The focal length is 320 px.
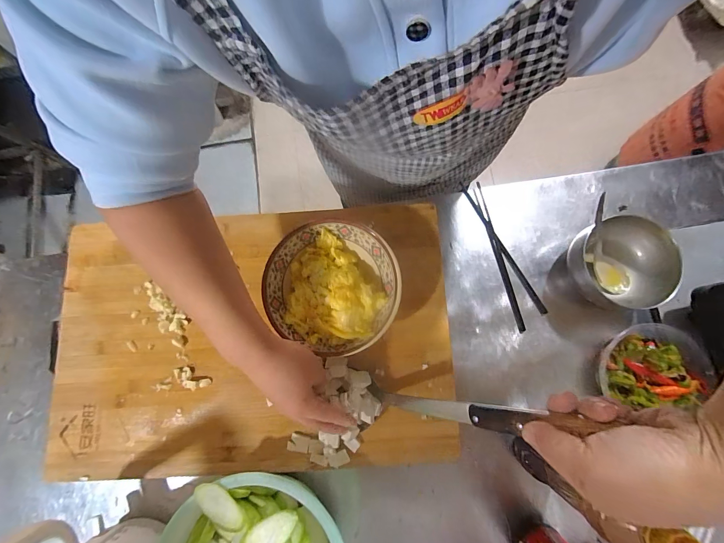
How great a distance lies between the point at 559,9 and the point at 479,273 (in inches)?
14.11

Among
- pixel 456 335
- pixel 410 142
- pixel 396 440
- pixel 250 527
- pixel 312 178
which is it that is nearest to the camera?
pixel 410 142

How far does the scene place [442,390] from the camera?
44.1 centimetres

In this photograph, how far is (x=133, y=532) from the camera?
0.417m

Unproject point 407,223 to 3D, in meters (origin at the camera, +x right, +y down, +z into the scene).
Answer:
(0.069, -0.072, 0.486)

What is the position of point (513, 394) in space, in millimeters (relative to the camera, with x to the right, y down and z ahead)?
(213, 174, 455)

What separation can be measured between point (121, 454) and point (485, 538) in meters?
0.541

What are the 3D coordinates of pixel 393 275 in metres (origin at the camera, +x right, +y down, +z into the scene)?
(0.041, 0.006, 0.414)

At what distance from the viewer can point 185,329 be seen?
1.515ft

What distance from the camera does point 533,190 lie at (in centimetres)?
51.2

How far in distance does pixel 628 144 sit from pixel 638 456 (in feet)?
4.498

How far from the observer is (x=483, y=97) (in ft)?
0.721

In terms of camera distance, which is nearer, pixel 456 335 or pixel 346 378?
pixel 346 378

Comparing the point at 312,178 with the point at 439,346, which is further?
the point at 312,178

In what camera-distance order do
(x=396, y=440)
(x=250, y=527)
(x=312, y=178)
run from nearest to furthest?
(x=250, y=527) < (x=396, y=440) < (x=312, y=178)

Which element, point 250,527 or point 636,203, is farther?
point 636,203

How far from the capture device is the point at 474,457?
17.81 inches

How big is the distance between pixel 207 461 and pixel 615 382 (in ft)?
1.825

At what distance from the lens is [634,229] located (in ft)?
1.472

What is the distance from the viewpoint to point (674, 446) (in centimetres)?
18.4

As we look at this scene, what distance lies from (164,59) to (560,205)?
53.4cm

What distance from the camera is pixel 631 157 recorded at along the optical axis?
1116 millimetres

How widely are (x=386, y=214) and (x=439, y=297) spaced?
14.8 cm
